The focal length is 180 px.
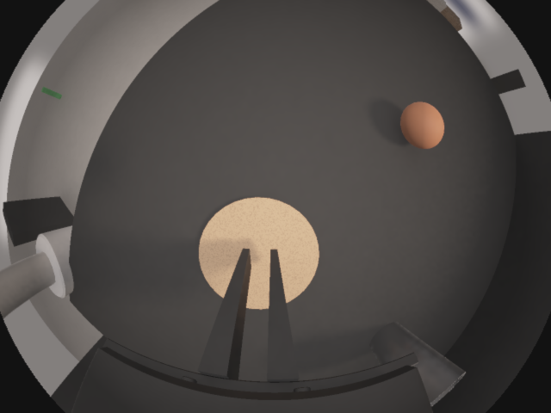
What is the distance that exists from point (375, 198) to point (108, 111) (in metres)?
1.756

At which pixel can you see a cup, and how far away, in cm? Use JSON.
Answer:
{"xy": [405, 343], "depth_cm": 11.6}

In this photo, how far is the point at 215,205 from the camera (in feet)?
0.414

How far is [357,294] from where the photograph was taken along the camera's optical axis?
0.145m

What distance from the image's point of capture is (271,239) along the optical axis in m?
0.128

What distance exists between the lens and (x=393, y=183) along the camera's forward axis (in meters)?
0.138

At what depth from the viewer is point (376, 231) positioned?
14.1 centimetres

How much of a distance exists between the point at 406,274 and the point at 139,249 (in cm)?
25.8

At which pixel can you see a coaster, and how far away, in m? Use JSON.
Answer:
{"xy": [259, 235], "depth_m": 0.127}

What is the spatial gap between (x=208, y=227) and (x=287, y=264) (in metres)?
0.063

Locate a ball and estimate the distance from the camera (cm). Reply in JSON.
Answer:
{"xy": [422, 125], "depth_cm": 10.1}

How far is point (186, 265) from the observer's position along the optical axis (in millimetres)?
128

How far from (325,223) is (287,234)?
3.1 centimetres

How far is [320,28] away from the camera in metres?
0.118

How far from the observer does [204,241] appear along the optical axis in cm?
12.4

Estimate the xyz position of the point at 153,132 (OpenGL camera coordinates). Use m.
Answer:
(-0.097, 0.059, -0.116)

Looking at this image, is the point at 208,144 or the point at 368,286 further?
the point at 368,286

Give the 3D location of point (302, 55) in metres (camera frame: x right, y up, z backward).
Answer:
(0.024, 0.131, -0.120)

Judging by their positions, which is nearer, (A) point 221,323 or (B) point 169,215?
(A) point 221,323
